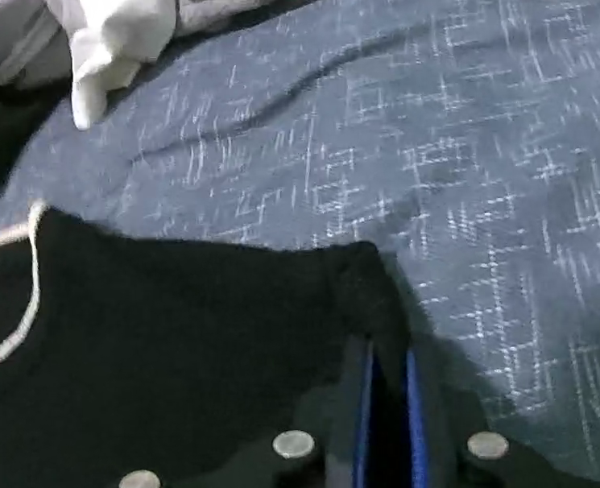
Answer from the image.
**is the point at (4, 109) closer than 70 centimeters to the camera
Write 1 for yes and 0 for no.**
1

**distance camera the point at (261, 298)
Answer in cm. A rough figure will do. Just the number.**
13

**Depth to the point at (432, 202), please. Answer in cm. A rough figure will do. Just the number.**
14

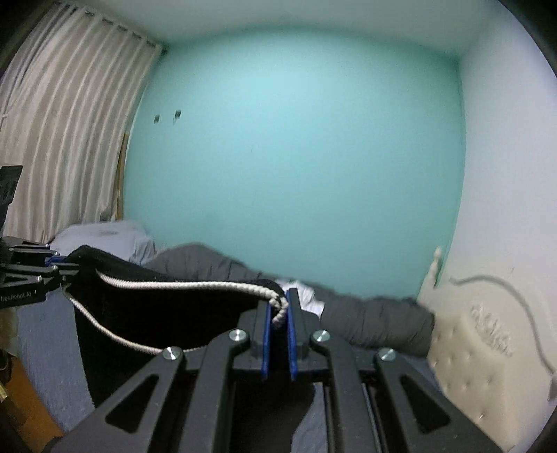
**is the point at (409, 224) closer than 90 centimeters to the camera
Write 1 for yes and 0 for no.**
0

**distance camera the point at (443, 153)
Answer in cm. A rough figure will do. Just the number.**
103

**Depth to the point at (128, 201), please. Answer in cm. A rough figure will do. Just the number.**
171

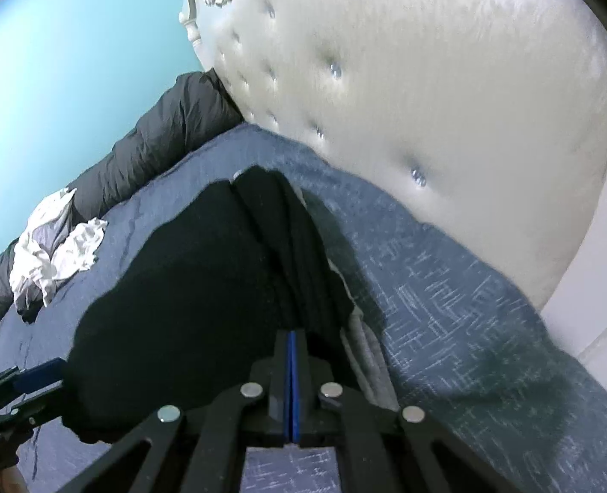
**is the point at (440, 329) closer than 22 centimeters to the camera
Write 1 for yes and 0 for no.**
1

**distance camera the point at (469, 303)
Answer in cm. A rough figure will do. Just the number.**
15

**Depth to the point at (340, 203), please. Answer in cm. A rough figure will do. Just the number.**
29

